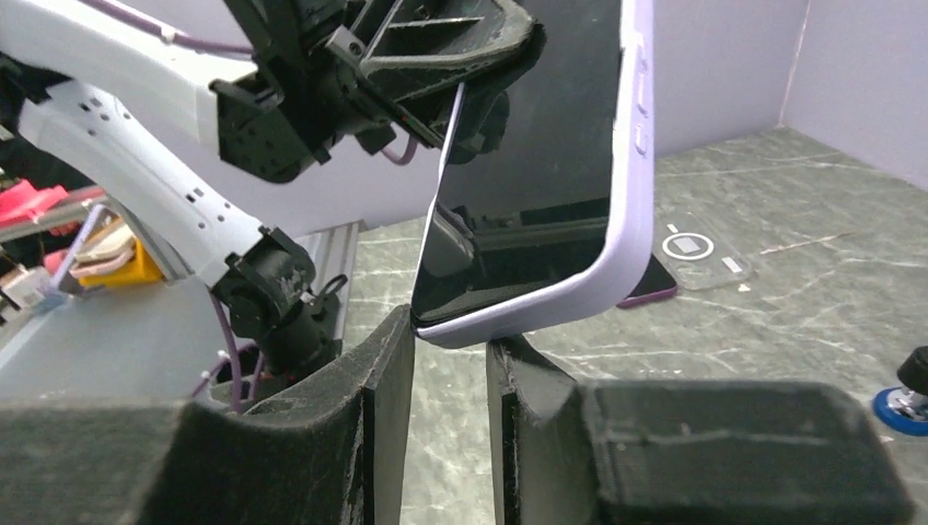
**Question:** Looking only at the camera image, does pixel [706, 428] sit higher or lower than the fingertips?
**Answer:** lower

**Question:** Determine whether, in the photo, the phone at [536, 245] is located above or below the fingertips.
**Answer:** above

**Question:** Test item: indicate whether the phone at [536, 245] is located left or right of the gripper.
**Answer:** right

